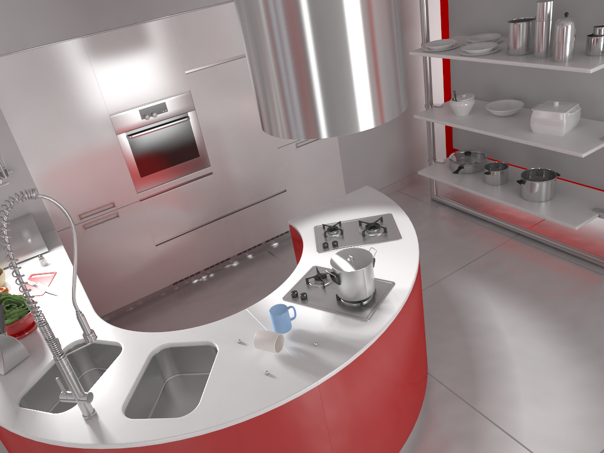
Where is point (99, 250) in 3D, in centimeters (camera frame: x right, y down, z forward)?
(-148, 18, 383)

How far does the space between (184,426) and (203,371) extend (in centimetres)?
49

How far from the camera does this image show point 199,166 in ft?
13.2

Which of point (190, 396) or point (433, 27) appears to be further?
point (433, 27)

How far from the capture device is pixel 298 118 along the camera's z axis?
6.58ft

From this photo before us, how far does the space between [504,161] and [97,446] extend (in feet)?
12.5

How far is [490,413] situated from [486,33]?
287 centimetres

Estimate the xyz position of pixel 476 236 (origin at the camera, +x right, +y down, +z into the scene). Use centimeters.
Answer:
(142, 8, 425)

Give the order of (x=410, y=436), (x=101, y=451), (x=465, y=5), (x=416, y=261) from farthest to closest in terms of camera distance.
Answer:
(x=465, y=5), (x=410, y=436), (x=416, y=261), (x=101, y=451)

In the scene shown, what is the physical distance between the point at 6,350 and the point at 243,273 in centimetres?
222

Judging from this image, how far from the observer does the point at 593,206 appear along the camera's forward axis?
358 cm

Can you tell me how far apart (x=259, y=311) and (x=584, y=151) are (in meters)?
2.23

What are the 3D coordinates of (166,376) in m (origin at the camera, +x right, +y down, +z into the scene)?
(-0.62, 0.68, 2.37)

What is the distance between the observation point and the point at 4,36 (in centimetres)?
309

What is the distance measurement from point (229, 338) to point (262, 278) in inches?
77.5

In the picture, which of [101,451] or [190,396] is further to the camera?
[190,396]

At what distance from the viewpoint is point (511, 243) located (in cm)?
408

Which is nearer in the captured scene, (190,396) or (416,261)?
(190,396)

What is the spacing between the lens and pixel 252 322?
2.35 m

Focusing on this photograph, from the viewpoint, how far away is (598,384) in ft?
9.20

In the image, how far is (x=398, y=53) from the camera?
2017 millimetres

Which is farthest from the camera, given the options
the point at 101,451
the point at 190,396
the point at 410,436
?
the point at 410,436

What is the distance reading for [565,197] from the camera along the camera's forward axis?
3.75 metres
